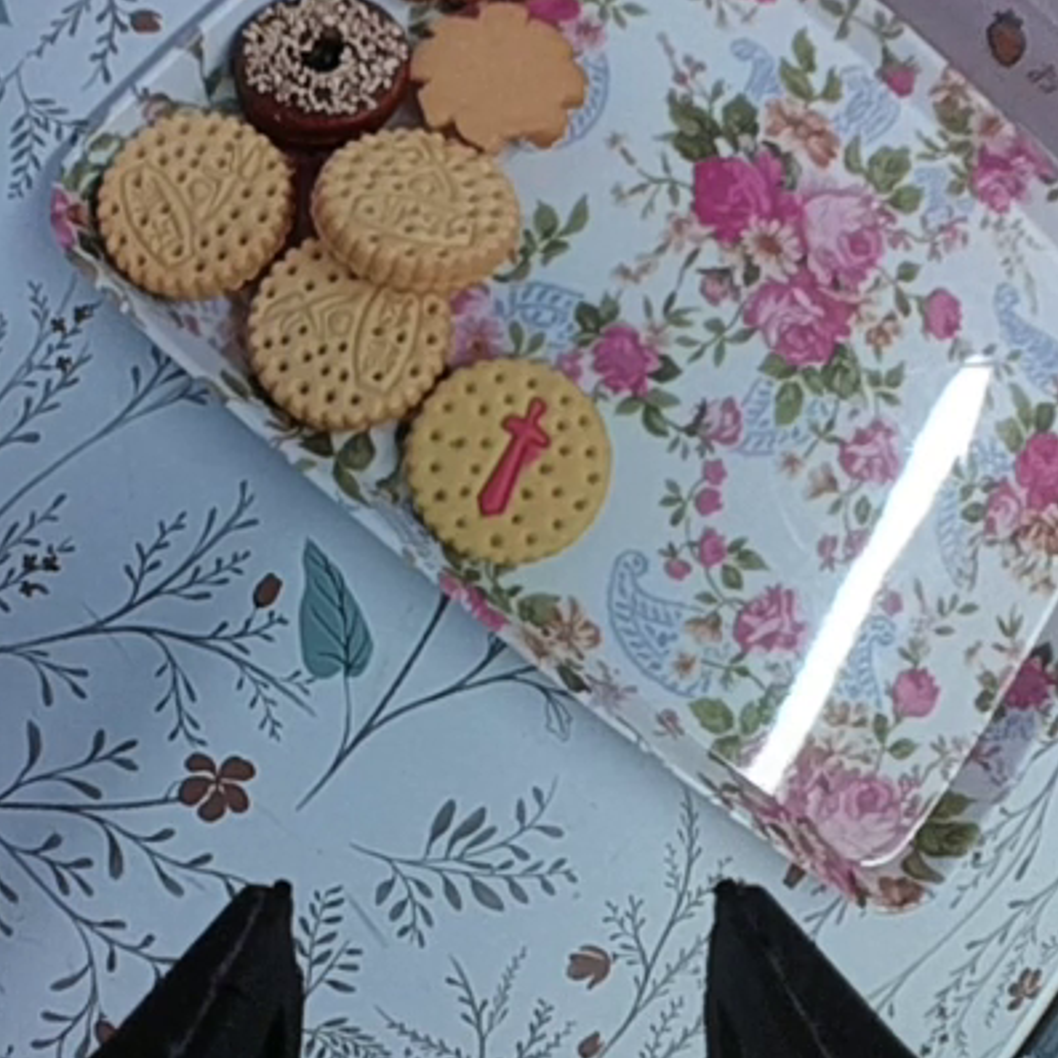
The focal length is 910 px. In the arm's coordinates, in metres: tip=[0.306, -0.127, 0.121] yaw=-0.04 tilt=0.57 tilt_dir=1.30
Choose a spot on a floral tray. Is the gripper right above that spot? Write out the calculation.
Floral tray: pixel (878, 363)
Going straight down, the gripper lands at: (433, 740)
Gap right in the picture ≈ 0.119 m
Gap up in the picture ≈ 0.095 m
Picture right, in the arm's axes = (cos(yaw), sin(yaw)) = (cos(-0.04), sin(-0.04)) = (0.999, -0.040)
Picture up, in the arm's axes = (-sin(yaw), cos(yaw)) = (0.040, 0.999)
Move = gap right × picture right + gap up × picture up = 0.119 × (0.999, -0.040) + 0.095 × (0.040, 0.999) = (0.123, 0.090) m
New position = tip + move = (0.306, -0.127) + (0.123, 0.090) = (0.429, -0.037) m
Length of the move = √(0.123² + 0.090²) = 0.152 m
Lined up (within 0.02 m)? 0.152 ≥ 0.02, so no
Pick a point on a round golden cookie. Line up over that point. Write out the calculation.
Round golden cookie: pixel (505, 454)
Going straight down, the gripper lands at: (433, 740)
Gap right in the picture ≈ 0.015 m
Gap up in the picture ≈ 0.068 m
Picture right, in the arm's axes = (cos(yaw), sin(yaw)) = (cos(-0.04), sin(-0.04)) = (0.999, -0.040)
Picture up, in the arm's axes = (-sin(yaw), cos(yaw)) = (0.040, 0.999)
Move = gap right × picture right + gap up × picture up = 0.015 × (0.999, -0.040) + 0.068 × (0.040, 0.999) = (0.018, 0.067) m
New position = tip + move = (0.306, -0.127) + (0.018, 0.067) = (0.324, -0.060) m
Length of the move = √(0.018² + 0.067²) = 0.069 m
Lined up before the move (within 0.02 m)? 0.069 ≥ 0.02, so no
